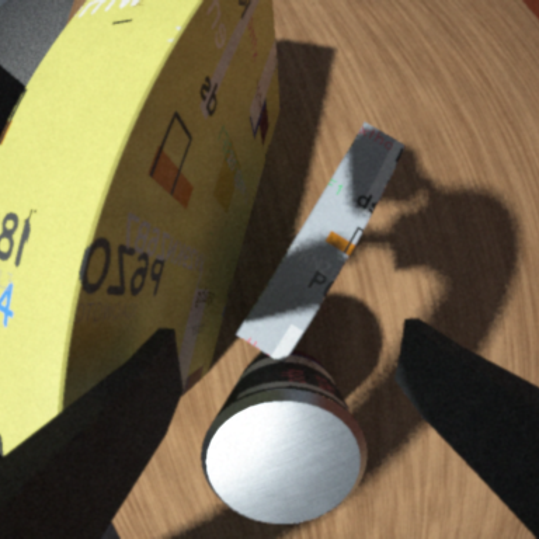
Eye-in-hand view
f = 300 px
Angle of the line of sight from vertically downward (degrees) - 6 degrees
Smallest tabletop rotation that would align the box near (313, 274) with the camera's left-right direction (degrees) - 58 degrees
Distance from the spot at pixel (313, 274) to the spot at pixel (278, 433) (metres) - 0.075 m
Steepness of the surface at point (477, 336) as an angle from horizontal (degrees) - 0 degrees
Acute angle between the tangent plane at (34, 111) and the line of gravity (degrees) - 90 degrees
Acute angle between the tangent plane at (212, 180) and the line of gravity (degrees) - 0 degrees
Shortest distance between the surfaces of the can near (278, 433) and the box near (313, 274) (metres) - 0.005 m
